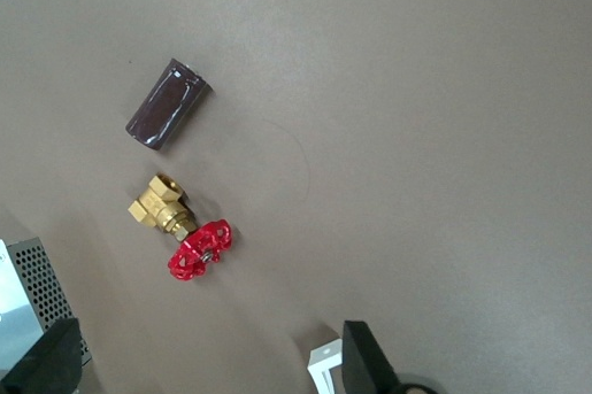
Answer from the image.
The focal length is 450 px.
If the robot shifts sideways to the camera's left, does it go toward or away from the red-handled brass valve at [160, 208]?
Toward.
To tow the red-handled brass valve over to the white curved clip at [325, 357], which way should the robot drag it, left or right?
Right.
